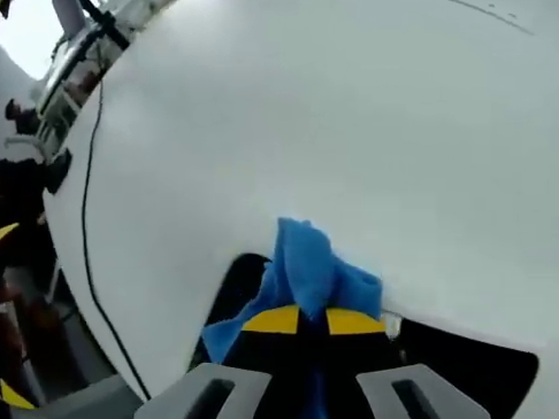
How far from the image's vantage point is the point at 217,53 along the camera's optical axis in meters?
0.24

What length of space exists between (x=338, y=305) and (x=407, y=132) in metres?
0.12

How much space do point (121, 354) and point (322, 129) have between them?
0.28 m

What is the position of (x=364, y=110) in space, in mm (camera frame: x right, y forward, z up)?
(60, 157, 71)

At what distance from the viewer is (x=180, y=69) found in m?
0.26

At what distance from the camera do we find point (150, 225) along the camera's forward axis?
0.634ft

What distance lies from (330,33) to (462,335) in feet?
0.91

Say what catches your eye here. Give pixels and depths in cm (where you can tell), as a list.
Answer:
- blue cloth (306, 268): 11.3 cm
- dark mirror (473, 371)

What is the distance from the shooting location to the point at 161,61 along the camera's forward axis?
28.6cm

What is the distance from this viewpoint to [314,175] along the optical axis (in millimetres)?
156

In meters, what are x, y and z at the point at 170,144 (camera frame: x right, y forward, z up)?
(-0.106, 0.212, 0.062)

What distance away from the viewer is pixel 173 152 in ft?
0.68

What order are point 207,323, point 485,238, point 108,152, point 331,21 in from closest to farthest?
point 485,238, point 207,323, point 331,21, point 108,152

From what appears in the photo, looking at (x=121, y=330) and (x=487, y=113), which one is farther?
(x=121, y=330)

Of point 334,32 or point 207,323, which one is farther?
point 334,32

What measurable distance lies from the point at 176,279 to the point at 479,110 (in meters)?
0.27

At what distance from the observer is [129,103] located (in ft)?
0.91

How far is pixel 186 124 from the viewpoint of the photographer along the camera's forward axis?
0.697 ft
